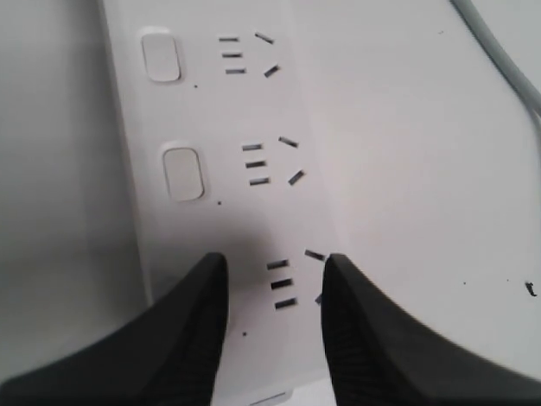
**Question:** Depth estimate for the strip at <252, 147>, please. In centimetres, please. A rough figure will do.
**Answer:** Close to 15 cm.

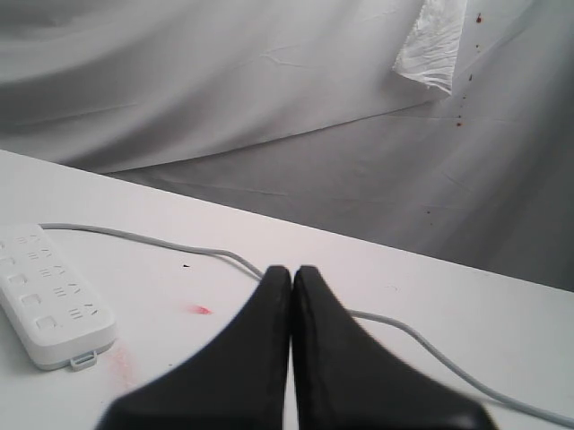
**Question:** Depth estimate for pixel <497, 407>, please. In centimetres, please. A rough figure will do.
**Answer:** Close to 41 cm.

